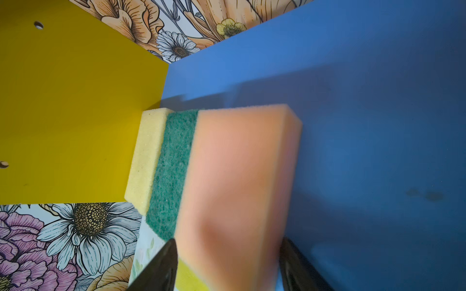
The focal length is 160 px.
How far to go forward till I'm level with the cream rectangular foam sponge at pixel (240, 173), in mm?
16 mm in the pointing direction.
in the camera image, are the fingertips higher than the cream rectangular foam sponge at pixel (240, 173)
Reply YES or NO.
NO.
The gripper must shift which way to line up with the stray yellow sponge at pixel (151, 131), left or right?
For the stray yellow sponge at pixel (151, 131), it's left.
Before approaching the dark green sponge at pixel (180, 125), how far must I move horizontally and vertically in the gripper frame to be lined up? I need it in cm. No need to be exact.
The in-plane displacement from the gripper axis to the dark green sponge at pixel (180, 125) amounts to 5 cm to the left and 4 cm up.
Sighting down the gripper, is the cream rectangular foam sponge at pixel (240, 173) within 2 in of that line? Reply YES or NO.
YES.
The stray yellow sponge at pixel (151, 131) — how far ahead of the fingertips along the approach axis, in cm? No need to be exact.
That'd be 13 cm.
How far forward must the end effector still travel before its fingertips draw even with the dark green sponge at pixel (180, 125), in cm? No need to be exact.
10 cm or so.
